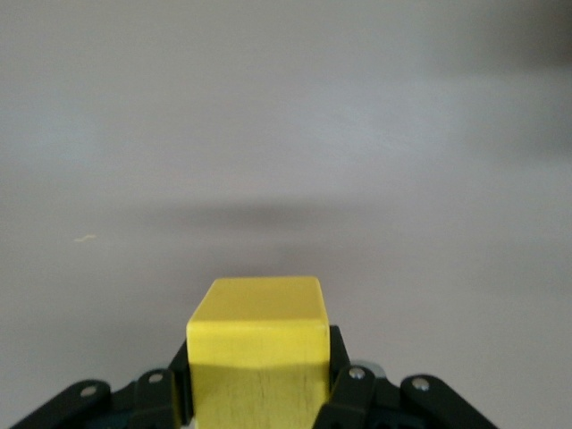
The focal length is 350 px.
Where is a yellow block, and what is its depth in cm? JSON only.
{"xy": [259, 331], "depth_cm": 13.1}
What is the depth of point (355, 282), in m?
0.41
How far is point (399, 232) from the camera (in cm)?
39.9
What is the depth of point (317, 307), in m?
0.14
